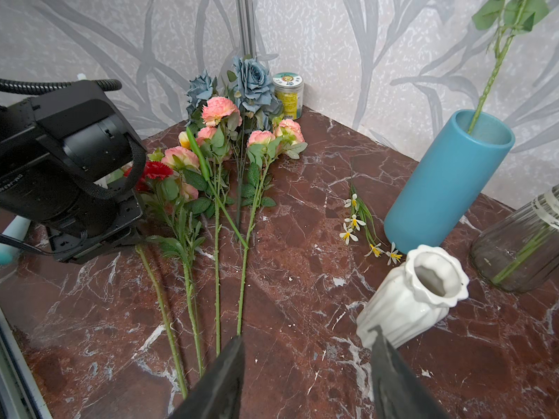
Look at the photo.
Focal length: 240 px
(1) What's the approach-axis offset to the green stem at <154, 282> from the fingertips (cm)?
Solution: 21.0 cm
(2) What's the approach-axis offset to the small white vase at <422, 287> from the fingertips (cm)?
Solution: 8.4 cm
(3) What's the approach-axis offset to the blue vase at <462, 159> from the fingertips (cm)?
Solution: 21.0 cm
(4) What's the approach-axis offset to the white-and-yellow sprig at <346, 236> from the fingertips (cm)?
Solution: 29.7 cm
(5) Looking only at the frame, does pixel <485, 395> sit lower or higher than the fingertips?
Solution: Lower
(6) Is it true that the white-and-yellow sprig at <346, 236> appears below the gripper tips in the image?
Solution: Nope
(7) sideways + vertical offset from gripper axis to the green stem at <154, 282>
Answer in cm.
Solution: Left 23.3 cm; down 16.2 cm
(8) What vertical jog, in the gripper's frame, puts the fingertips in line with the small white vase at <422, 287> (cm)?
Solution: Down 4.9 cm
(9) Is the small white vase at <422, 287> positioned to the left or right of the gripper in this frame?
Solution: Right
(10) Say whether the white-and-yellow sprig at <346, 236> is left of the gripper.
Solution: Nope
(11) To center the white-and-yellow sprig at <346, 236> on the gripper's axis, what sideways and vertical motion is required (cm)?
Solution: Right 6.7 cm; down 13.8 cm
